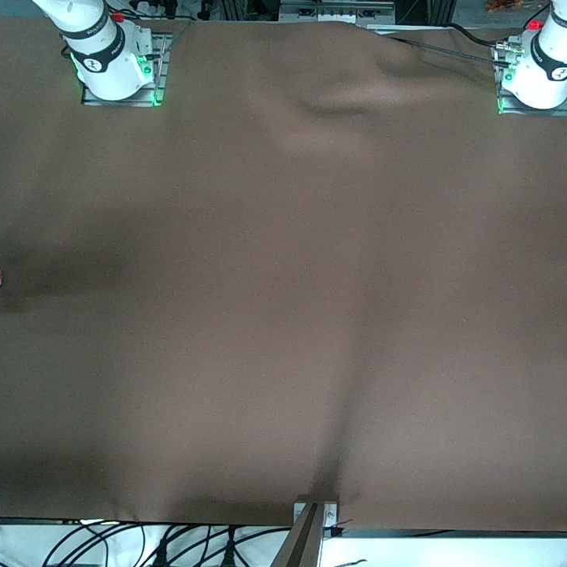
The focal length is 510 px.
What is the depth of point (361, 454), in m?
0.996
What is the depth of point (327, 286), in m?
1.106
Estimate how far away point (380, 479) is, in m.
0.979
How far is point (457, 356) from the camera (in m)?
1.054
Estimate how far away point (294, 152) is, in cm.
121.0
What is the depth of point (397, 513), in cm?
96.2
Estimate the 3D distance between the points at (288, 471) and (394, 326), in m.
0.358
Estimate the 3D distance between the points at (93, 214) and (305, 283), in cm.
51.0
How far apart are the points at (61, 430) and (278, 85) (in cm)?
90.4
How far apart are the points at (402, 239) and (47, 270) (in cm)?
77.8
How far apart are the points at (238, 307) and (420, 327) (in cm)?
38.6
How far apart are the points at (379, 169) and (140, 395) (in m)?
0.715
